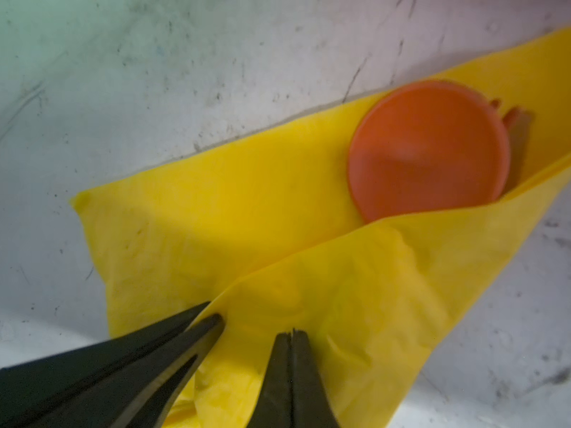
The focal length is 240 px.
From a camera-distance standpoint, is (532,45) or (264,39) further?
(264,39)

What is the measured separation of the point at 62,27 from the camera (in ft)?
0.381

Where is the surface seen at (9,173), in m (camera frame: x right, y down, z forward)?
(-0.159, -0.022, 0.140)

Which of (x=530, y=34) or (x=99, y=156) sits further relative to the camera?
(x=99, y=156)

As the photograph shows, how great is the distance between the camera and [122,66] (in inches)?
4.33

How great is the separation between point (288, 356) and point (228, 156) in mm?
74

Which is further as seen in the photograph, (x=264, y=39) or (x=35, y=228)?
(x=35, y=228)

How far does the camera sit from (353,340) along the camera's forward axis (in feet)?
0.268

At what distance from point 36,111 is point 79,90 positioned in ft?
0.109

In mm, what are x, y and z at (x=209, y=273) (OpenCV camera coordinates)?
(-34, 25, 109)

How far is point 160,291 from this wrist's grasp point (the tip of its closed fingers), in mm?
65

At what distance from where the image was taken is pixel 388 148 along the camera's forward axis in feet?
0.243

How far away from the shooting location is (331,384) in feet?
0.275

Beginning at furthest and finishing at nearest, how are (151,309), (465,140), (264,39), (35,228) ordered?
(35,228), (151,309), (264,39), (465,140)

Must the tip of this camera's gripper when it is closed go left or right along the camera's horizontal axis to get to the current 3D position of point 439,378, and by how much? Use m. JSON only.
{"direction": "right", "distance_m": 0.058}

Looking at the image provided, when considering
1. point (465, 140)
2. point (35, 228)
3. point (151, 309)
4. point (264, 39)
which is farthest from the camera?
point (35, 228)

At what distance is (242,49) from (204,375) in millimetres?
133

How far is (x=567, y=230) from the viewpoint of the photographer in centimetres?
7.4

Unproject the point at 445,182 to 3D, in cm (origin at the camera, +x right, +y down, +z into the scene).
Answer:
(4.8, -0.9, 7.1)

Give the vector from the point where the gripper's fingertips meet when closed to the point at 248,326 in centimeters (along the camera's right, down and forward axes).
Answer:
(-1.6, -0.3, 0.8)

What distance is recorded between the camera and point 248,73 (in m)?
0.095

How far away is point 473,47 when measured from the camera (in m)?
0.074

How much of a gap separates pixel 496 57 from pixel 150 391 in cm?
14.7

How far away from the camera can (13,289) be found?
0.153 m

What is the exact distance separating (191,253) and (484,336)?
118 millimetres

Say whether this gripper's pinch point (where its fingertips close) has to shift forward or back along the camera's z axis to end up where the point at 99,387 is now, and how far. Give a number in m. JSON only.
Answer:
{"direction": "back", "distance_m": 0.023}

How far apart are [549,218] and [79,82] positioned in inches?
7.89
